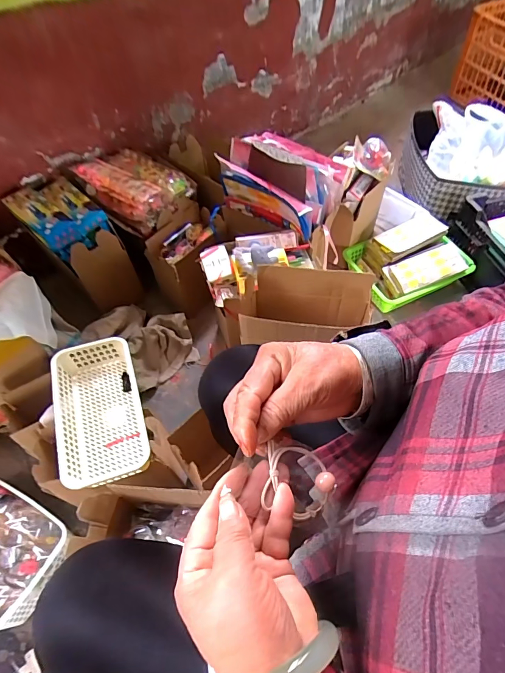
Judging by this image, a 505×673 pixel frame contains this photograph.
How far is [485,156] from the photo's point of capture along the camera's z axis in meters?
1.166

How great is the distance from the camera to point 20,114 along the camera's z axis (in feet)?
3.299

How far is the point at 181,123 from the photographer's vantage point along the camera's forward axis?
129.3 cm

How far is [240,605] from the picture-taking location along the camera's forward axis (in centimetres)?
16.1

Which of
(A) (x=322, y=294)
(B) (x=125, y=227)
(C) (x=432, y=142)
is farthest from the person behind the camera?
(C) (x=432, y=142)

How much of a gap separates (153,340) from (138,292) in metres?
0.225

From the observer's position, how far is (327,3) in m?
1.387

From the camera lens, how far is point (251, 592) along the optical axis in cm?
16.5

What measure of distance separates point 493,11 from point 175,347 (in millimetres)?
1924

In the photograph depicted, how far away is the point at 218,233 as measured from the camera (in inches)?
39.55

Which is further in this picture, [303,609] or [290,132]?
[290,132]

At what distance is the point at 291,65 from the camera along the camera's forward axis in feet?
4.844

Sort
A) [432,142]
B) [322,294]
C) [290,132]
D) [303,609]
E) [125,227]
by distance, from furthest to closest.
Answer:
[290,132]
[432,142]
[125,227]
[322,294]
[303,609]

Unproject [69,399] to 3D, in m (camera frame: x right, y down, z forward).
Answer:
(-0.312, 0.123, 0.673)

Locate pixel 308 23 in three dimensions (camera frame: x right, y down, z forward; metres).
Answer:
(0.209, -1.001, 1.427)

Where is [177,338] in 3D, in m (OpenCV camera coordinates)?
(-0.174, 0.021, 0.947)

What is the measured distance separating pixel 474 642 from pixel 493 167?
1.360 metres

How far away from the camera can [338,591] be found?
0.688 ft

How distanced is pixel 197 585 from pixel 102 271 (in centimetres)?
92.0

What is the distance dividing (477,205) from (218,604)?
1181 millimetres

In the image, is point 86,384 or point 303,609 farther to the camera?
point 86,384

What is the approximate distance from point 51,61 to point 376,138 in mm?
764
